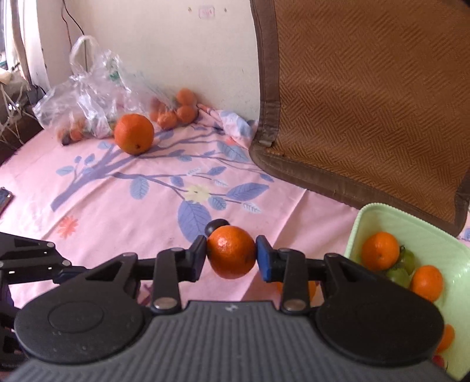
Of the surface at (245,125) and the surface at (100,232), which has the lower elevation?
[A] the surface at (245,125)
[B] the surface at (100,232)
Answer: [B]
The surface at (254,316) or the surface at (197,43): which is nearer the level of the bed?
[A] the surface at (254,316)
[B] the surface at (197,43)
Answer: [A]
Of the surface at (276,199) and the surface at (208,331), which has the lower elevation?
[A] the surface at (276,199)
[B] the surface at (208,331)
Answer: [A]
